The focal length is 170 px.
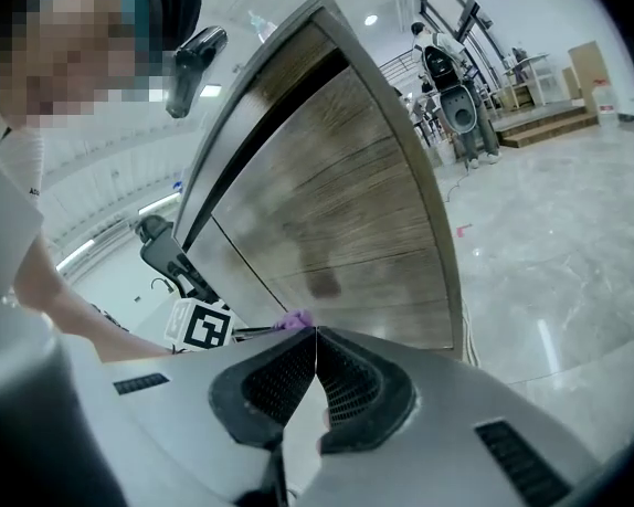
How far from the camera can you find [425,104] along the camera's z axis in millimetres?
1816

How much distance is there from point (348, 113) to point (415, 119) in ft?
10.516

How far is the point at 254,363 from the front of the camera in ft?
0.216

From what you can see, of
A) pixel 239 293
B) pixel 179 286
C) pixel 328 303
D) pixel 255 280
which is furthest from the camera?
pixel 179 286

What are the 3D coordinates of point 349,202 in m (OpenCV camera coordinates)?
(0.038, -0.059, 0.188)

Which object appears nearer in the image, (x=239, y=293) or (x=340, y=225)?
(x=340, y=225)

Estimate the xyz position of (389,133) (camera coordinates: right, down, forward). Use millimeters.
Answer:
(68, -112, 128)

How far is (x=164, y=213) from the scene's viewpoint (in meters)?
3.657

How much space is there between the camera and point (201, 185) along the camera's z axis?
0.287 meters

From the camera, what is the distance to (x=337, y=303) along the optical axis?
1.032 ft

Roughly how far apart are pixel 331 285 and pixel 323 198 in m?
0.155

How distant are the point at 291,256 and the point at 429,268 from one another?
0.215 metres

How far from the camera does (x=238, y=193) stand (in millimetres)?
262

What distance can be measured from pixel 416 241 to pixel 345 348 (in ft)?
0.503

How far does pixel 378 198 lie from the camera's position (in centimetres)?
17.1

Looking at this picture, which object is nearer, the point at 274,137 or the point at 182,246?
the point at 274,137

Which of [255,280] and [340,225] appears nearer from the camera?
[340,225]

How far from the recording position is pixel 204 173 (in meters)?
0.265

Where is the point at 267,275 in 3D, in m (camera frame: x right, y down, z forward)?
(-0.111, 0.050, 0.369)

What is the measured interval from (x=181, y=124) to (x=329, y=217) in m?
3.605

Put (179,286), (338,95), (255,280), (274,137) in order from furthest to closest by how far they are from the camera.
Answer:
(179,286) → (255,280) → (274,137) → (338,95)

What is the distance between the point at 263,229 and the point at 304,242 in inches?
3.26

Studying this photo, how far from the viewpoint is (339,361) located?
0.084m
